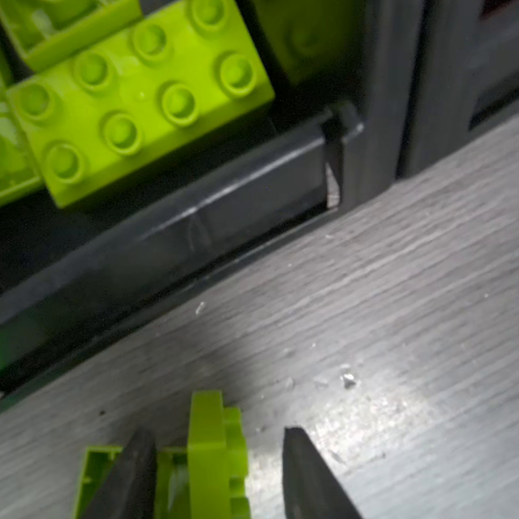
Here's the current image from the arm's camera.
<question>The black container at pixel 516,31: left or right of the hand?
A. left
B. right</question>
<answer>B</answer>
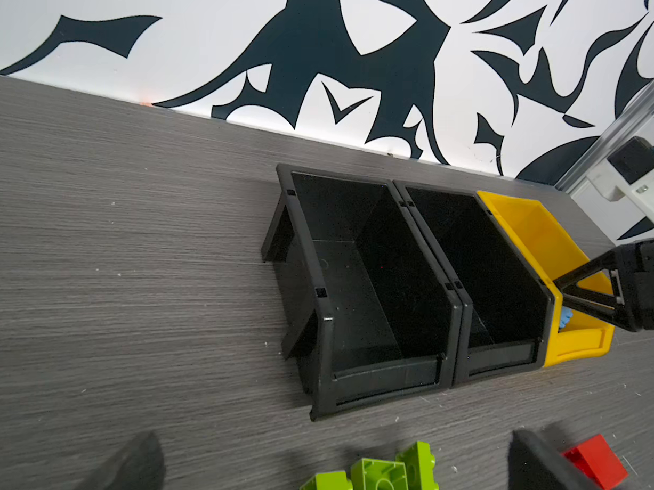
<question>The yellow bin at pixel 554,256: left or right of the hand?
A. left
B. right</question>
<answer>B</answer>
